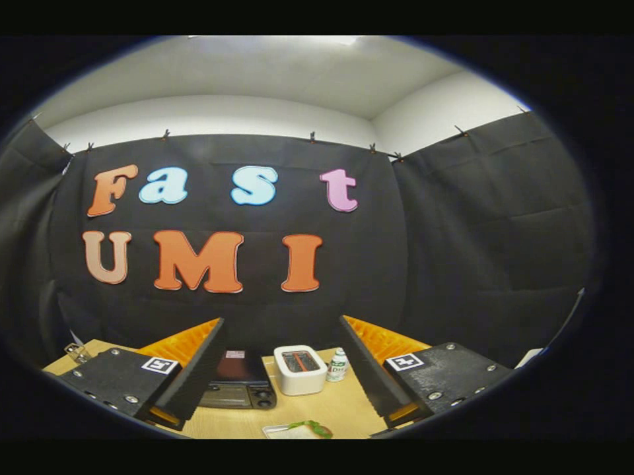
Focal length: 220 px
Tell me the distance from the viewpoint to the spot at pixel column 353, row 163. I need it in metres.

The camera is 1.033m from the spot at pixel column 353, row 163.

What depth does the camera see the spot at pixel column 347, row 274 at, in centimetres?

About 91.7cm.

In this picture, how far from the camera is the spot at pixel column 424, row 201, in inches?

It's about 40.5in away.

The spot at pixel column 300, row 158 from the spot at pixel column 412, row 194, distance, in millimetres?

It's about 637mm.

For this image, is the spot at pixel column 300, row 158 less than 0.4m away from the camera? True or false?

False

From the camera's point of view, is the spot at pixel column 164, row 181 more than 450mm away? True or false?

True

